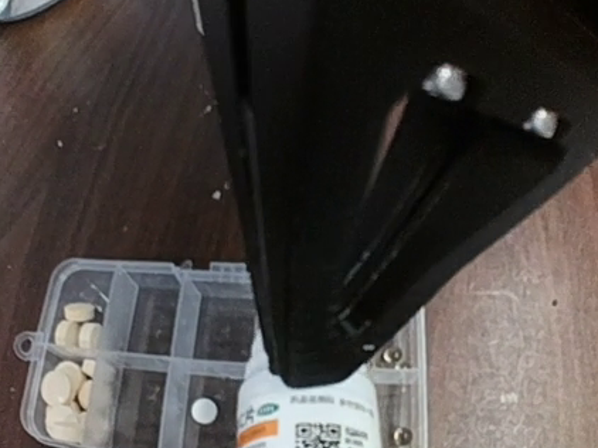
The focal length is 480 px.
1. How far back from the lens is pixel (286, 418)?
approximately 0.087 m
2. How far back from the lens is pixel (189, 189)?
approximately 0.191 m
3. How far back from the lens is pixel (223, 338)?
approximately 0.157 m
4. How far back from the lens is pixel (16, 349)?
approximately 0.159 m
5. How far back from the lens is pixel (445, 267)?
approximately 0.079 m
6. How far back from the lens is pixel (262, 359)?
approximately 0.100 m
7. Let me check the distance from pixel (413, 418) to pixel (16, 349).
approximately 0.147 m
